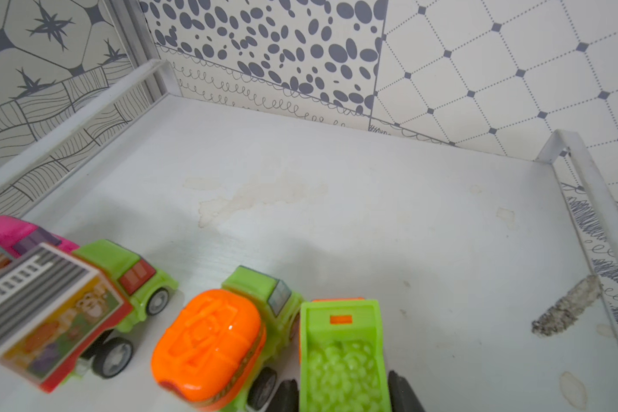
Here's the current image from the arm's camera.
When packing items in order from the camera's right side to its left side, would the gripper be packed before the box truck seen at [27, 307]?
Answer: Yes.
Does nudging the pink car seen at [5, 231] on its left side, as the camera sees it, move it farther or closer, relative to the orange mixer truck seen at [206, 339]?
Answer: Closer.
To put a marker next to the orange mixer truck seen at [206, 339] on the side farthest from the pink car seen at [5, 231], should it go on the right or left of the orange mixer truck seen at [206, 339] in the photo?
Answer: Right.
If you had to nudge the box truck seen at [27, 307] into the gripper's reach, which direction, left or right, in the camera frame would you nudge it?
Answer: Right.
